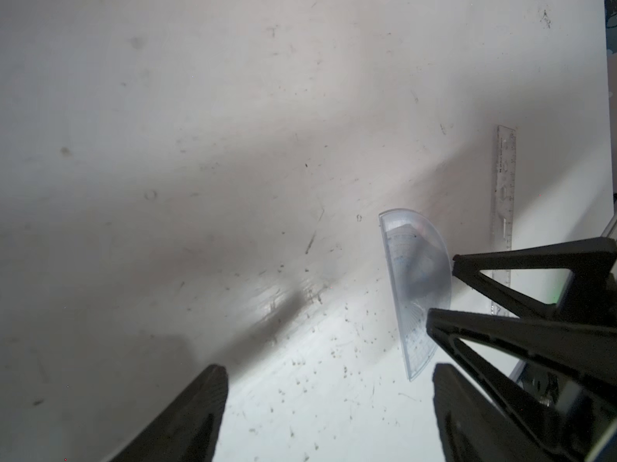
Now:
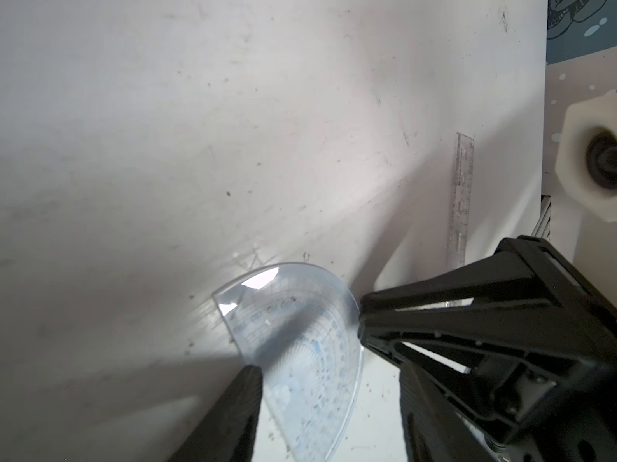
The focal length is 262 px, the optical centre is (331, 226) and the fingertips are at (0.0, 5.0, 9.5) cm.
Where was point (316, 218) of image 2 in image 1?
[366, 189]
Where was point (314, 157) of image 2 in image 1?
[364, 143]
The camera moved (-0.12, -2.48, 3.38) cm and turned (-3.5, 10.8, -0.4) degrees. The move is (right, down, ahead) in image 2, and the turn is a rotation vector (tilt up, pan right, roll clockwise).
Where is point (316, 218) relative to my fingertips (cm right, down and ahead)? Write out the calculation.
Match in image 1: (366, 189)
Lens distortion: small
With the camera's turn undone = (366, 189) rotated by (3.5, -10.8, 0.4) degrees = (317, 173)
Parallax in y = 173 - 218 = -45 px
Pixels from centre = 173 - 226 = -53 px
Depth = (focal length * move down - pixels from centre * move ahead) / parallax = (262 * (-2.48) - (-53) * 3.38) / (-45) = (-649.76 - (-179.14)) / (-45) = -470.62 / (-45) = 10.5 cm
Right of the camera = (x - centre x) * depth / focal length = (316 - 331) * 10.5 / 262 = -0.6 cm
Down from the camera = (y - centre y) * depth / focal length = (218 - 226) * 10.5 / 262 = -0.3 cm
Offset = (right, down, depth) - fingertips = (-0.6, -0.3, 10.5) - (0.0, 5.0, 9.5) = (-0.6, -5.3, 1.0) cm
If I closed now, would that point be between the fingertips? no
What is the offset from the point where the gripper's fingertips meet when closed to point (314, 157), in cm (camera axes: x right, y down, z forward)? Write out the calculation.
Match in image 1: (364, 143)
Lens distortion: small, but non-square pixels can throw off triangulation
Depth: about 10.6 cm
Right of the camera: about -0.7 cm
Down from the camera: about -2.6 cm
Offset = (right, down, depth) - fingertips = (-0.7, -2.6, 10.6) - (0.0, 5.0, 9.5) = (-0.7, -7.6, 1.1) cm
If I closed now, would that point be between the fingertips? no
